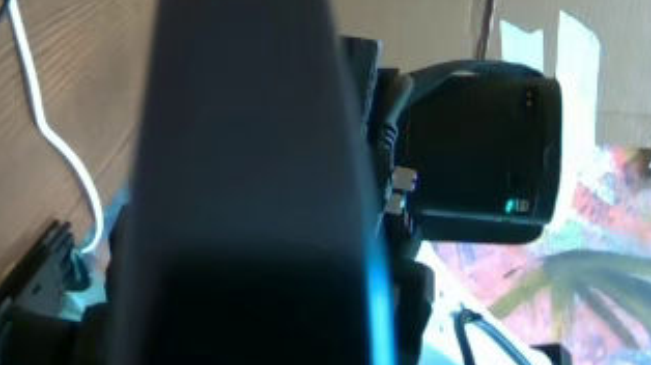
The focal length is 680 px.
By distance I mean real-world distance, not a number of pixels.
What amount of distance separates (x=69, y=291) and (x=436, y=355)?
0.42 m

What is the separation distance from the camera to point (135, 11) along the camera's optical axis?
0.83m

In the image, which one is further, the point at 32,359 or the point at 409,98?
the point at 32,359

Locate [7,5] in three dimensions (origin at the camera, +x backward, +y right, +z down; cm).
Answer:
(-54.6, -27.9, -15.6)

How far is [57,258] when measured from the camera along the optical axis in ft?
2.12

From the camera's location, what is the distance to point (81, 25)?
0.69 meters

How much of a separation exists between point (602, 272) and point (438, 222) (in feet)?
3.03

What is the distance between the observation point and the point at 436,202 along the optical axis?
0.27m

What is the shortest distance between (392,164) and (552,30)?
2.422 ft

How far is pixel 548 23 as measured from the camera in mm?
921

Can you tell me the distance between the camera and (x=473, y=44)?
94.5cm

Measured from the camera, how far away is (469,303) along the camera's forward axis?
0.41 meters

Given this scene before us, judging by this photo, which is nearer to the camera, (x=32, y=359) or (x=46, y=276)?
(x=32, y=359)

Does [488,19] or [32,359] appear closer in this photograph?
[32,359]

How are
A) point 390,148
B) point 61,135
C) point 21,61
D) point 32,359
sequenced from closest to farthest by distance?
point 390,148 → point 32,359 → point 21,61 → point 61,135

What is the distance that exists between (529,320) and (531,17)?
50.6 cm

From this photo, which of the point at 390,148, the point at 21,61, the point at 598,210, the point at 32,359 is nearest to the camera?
the point at 390,148

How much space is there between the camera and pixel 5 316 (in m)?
0.55

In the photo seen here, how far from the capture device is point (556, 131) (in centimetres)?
25.4

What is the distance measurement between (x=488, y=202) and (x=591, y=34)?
0.74 metres

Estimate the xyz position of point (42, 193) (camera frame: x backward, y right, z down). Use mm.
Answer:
(-648, -285, 13)

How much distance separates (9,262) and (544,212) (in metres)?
0.51

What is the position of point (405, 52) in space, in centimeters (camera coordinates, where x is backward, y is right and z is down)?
(-96.0, 10.7, -18.0)
